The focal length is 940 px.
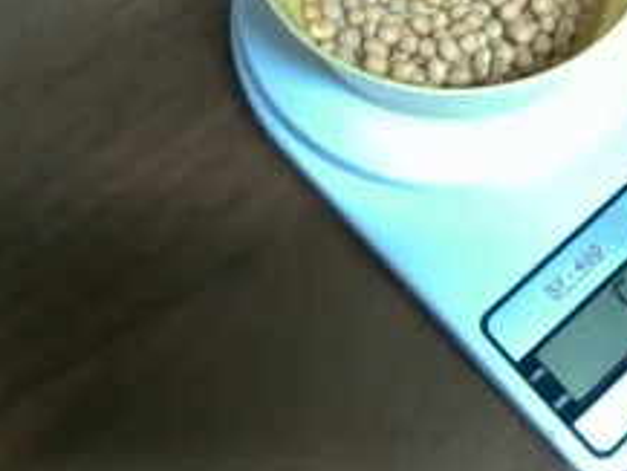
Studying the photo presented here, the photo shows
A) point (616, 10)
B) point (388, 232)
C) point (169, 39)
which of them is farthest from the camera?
point (169, 39)

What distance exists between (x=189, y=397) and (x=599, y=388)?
0.416 feet

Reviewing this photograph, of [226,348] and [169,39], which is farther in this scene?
[169,39]

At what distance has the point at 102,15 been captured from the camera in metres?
0.35

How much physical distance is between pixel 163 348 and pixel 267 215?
0.05 m

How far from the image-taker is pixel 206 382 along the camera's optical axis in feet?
1.00

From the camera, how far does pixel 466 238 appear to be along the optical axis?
286mm

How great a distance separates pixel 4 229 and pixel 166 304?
6.3cm

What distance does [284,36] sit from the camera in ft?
0.96

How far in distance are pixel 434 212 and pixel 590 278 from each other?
0.05 m

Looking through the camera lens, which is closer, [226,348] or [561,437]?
[561,437]

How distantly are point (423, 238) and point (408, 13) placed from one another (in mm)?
69

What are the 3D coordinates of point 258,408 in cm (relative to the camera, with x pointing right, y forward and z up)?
(-1.6, 30.0, -5.4)

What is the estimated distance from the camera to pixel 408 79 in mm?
273

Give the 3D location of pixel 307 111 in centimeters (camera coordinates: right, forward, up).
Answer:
(-0.1, 29.0, 3.8)

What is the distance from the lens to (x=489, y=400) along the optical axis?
0.954 feet

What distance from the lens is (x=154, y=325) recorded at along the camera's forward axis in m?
0.31

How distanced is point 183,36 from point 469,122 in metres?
0.12

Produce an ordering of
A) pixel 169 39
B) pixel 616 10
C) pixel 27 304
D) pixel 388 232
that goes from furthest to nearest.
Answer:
pixel 169 39, pixel 27 304, pixel 388 232, pixel 616 10

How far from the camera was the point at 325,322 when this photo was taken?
30.6 centimetres

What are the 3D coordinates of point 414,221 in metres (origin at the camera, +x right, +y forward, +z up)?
(0.032, 0.290, 0.005)

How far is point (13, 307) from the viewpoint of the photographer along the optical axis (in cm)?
32.3
